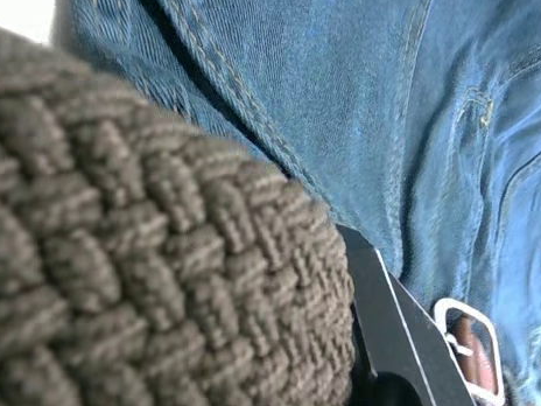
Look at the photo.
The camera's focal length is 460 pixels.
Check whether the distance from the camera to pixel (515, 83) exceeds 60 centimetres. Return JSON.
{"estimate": false}
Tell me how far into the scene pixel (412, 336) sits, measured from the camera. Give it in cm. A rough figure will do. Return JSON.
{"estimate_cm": 6}
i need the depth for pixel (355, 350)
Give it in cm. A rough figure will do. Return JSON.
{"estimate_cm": 6}
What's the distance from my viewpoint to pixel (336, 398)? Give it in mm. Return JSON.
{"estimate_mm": 59}
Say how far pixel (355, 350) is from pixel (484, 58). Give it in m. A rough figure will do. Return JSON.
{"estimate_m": 0.24}
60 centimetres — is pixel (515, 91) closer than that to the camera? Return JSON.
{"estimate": true}
